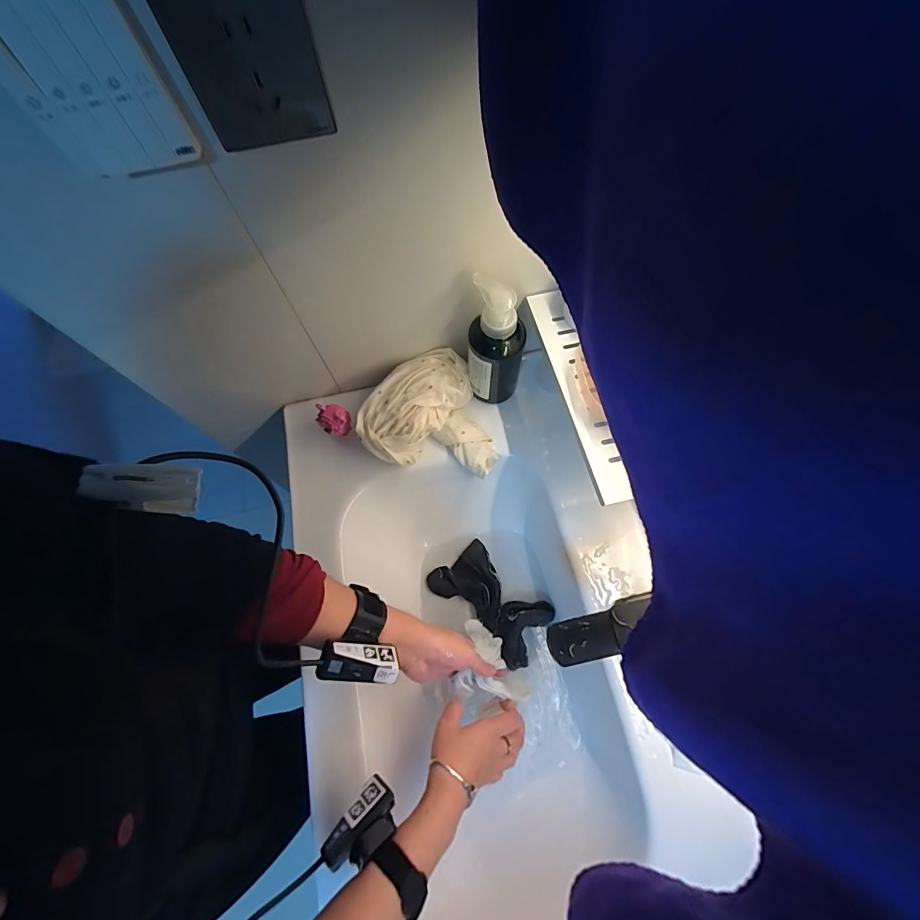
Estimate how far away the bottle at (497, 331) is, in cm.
52.5
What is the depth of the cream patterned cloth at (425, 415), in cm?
56.6
